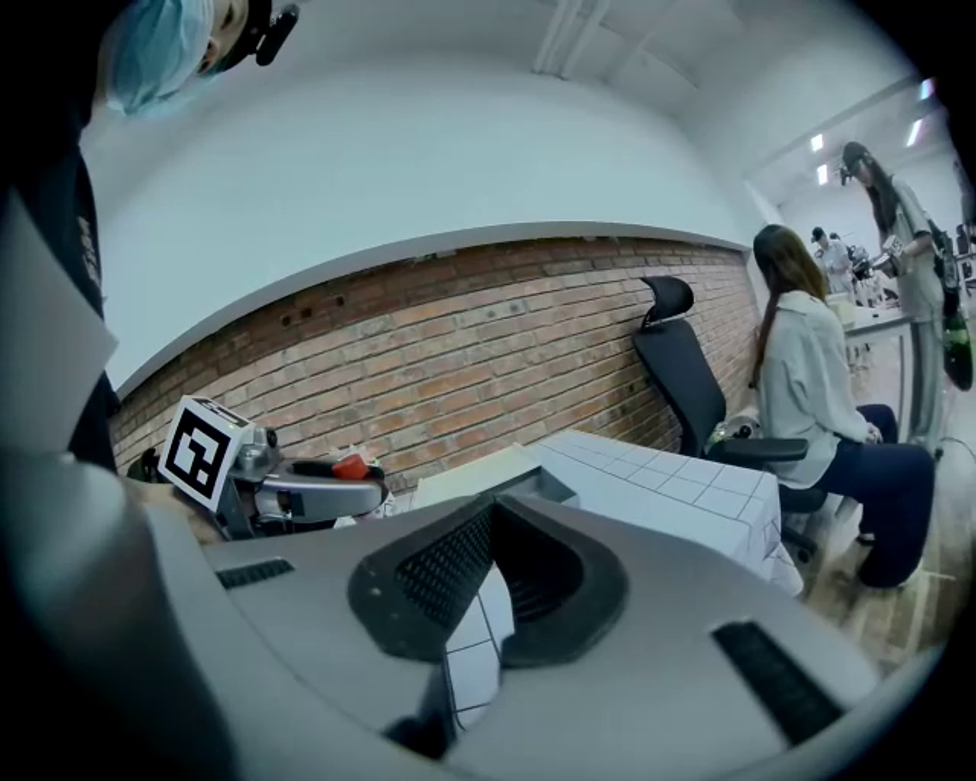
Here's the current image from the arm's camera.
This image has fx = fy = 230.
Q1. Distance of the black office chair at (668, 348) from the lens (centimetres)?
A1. Relative to the camera, the black office chair at (668, 348) sits at a depth of 76.9 centimeters.

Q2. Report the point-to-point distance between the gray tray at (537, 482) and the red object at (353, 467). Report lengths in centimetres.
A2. distance from the gray tray at (537, 482) to the red object at (353, 467) is roughly 35.2 centimeters

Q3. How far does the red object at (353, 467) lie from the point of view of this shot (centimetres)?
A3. From the viewpoint of this photo, the red object at (353, 467) is 18.9 centimeters away.

